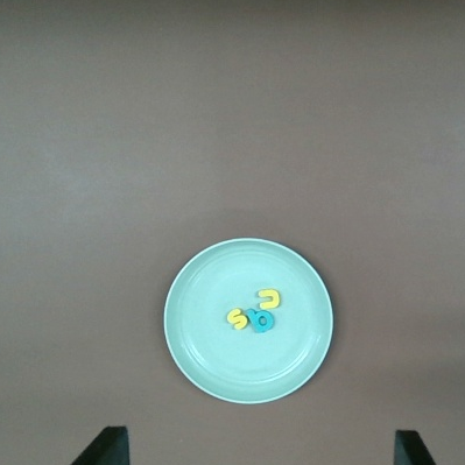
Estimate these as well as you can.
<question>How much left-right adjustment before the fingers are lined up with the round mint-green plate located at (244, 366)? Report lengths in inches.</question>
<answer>1.9 in left</answer>
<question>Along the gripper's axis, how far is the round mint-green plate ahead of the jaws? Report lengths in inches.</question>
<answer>about 15.2 in</answer>
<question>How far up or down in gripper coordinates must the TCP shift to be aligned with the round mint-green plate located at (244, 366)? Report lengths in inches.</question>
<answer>3.9 in down</answer>
